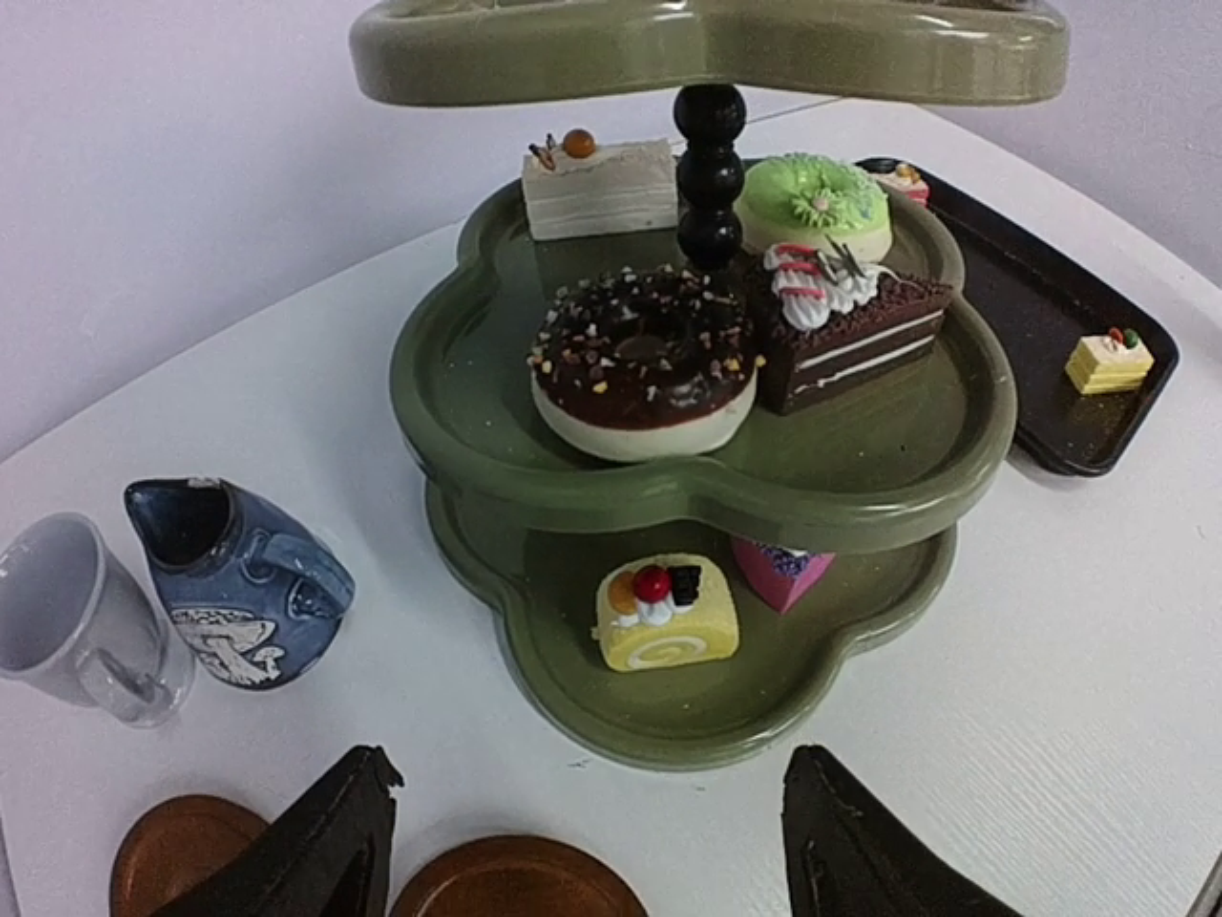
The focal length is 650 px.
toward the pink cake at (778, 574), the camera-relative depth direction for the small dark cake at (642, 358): farther
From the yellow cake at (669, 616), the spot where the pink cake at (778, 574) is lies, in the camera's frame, 5.4 cm to the right, 0.9 cm up and 3.5 cm forward.
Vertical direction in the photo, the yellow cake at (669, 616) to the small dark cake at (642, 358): up.
